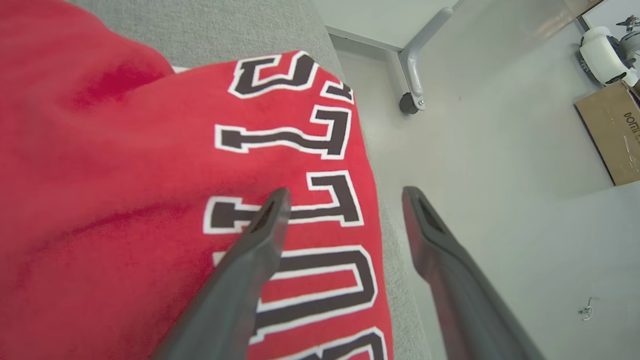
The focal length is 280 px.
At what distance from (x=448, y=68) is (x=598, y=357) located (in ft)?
3.835

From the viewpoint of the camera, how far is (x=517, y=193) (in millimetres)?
1028

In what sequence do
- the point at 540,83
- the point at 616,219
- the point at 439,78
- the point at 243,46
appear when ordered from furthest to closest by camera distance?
the point at 540,83
the point at 616,219
the point at 439,78
the point at 243,46

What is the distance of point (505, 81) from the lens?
129.4 cm

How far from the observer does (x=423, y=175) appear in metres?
0.835

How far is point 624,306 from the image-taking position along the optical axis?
3.398 ft

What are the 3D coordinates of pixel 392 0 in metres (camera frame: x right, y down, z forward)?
(0.181, -0.446, 0.673)

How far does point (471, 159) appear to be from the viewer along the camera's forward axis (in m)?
0.977

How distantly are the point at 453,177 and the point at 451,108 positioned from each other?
0.958 feet

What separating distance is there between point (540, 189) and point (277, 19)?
130.1 cm

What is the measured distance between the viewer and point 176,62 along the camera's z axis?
0.557 feet

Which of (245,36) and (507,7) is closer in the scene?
(245,36)

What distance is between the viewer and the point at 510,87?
4.247 feet

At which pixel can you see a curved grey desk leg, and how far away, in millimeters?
(411, 64), 865 millimeters

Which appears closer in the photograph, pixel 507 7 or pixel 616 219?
pixel 616 219

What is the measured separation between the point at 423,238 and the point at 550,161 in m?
1.534

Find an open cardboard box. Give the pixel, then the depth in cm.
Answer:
(627, 133), 135.5 cm

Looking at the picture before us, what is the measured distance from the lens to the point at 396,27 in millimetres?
764

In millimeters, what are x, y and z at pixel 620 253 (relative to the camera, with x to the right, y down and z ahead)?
(1370, 340, 1173)
